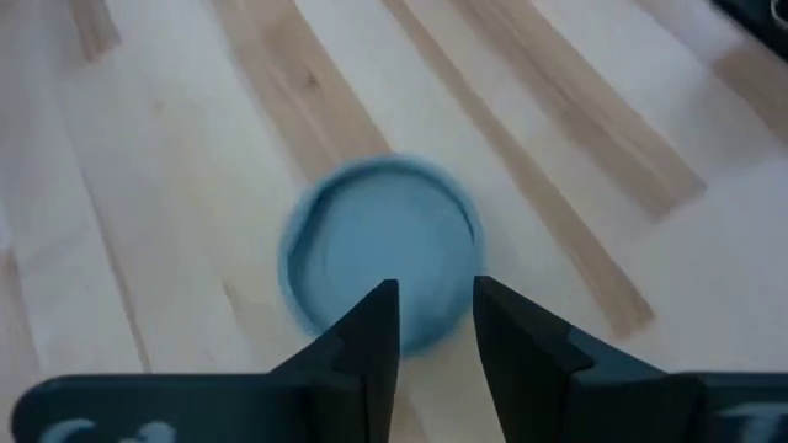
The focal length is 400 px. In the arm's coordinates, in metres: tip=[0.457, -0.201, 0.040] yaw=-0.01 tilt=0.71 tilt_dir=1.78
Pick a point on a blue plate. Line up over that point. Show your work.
Blue plate: pixel (378, 256)
Spot straight below the gripper: (439, 302)
Gap right in the image ≈ -0.019 m
Gap up in the image ≈ 0.015 m
Image right, in the arm's axes = (cos(yaw), sin(yaw)) = (cos(-0.01), sin(-0.01)) = (1.000, -0.010)
Image up, in the arm's axes = (-sin(yaw), cos(yaw)) = (0.010, 1.000)
Move = gap right × image right + gap up × image up = -0.019 × (1.000, -0.010) + 0.015 × (0.010, 1.000) = (-0.019, 0.015) m
Goal = tip + move = (0.457, -0.201) + (-0.019, 0.015) = (0.438, -0.186) m
Distance to move = √((-0.019)² + 0.015²) = 0.024 m
Already lined up (within 0.02 m)? 0.024 ≥ 0.02, so no
